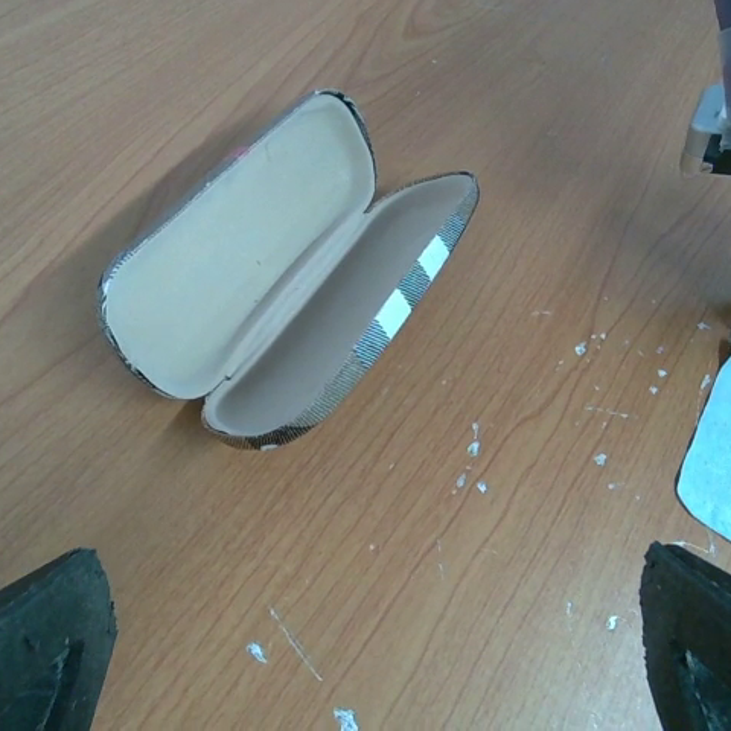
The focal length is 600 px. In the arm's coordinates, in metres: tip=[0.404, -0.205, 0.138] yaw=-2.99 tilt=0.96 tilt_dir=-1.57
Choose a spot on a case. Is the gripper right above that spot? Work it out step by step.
Case: pixel (271, 290)
Spot straight below the gripper: (293, 647)
Gap right in the picture ≈ -0.019 m
Gap up in the picture ≈ 0.140 m
Picture right, in the arm's axes = (cos(yaw), sin(yaw)) = (cos(-2.99), sin(-2.99)) = (-0.989, -0.151)
Picture up, in the arm's axes = (-sin(yaw), cos(yaw)) = (0.151, -0.989)
Move = gap right · picture right + gap up · picture up = -0.019 · (-0.989, -0.151) + 0.140 · (0.151, -0.989) = (0.040, -0.136) m
Target = tip + move = (0.404, -0.205) + (0.040, -0.136) = (0.444, -0.341) m
Length of the move = √(0.040² + (-0.136)²) = 0.142 m
Lined up (within 0.02 m)? 0.142 ≥ 0.02, so no
